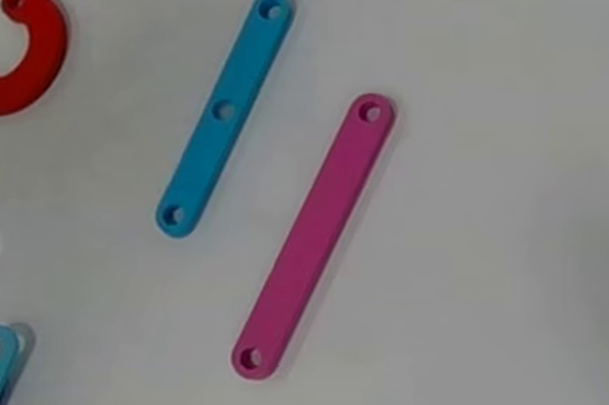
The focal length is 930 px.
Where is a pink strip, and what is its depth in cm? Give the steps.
Position in the image: (327, 208)
Edges: (246, 377), (382, 96)
Span in the image = √((382 − 246)² + (377 − 96)²) = 312 px
True span ≈ 13.1 cm
Depth = focal length × true span / span in the image = 930 × 13.1 / 312 = 39.0 cm
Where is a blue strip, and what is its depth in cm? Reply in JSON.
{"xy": [270, 16], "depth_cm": 42.3}
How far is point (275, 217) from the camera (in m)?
0.40
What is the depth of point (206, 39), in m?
0.43
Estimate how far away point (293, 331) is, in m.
0.38
